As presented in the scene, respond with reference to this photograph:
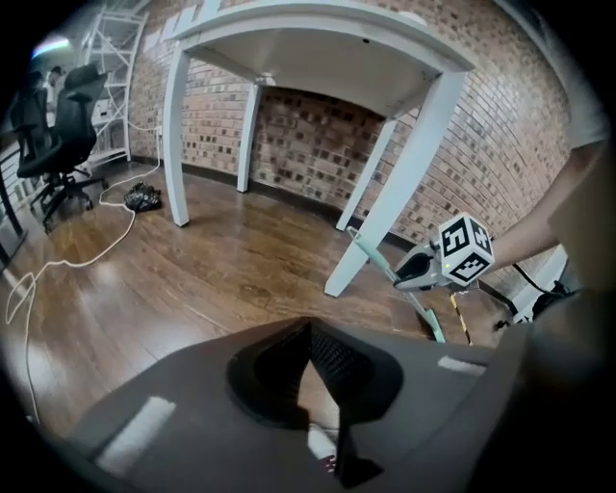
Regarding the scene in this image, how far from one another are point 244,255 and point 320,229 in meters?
0.47

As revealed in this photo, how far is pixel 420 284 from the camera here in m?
0.23

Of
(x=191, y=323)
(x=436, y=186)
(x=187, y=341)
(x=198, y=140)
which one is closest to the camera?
(x=187, y=341)

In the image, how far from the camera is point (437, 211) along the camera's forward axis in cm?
76.4

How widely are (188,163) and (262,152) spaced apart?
748mm

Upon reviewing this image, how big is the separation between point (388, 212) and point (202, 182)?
123.0cm

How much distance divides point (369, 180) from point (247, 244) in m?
0.69

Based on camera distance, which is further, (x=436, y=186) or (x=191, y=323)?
(x=436, y=186)

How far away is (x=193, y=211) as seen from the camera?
0.64m

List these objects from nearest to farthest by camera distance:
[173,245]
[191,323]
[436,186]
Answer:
1. [191,323]
2. [173,245]
3. [436,186]

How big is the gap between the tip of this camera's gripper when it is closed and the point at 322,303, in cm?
40.2

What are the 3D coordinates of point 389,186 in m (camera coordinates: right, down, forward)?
(0.177, -0.130, 0.275)

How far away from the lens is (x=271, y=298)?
44.4 centimetres

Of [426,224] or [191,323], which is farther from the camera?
[426,224]

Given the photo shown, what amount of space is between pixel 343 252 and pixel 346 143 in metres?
0.61

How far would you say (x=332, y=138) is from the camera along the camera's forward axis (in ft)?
2.28

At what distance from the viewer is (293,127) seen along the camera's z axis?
0.70 m

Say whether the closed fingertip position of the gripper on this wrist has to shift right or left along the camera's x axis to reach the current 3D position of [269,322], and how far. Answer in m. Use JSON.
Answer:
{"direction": "left", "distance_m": 0.118}

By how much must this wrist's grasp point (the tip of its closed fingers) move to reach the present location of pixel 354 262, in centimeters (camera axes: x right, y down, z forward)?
(12.9, -0.7, 29.3)

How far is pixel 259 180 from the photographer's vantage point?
0.93 m

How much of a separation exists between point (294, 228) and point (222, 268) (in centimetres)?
42.3

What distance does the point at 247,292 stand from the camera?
17.07 inches

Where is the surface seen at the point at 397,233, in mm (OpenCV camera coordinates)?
(641, -91, 922)

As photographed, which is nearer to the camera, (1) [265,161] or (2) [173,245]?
(2) [173,245]

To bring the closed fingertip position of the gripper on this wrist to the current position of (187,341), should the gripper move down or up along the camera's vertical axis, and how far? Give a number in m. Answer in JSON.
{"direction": "down", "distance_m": 0.188}

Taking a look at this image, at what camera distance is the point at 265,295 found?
445 millimetres

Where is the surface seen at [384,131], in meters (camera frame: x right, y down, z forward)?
(0.374, -0.557, 0.542)
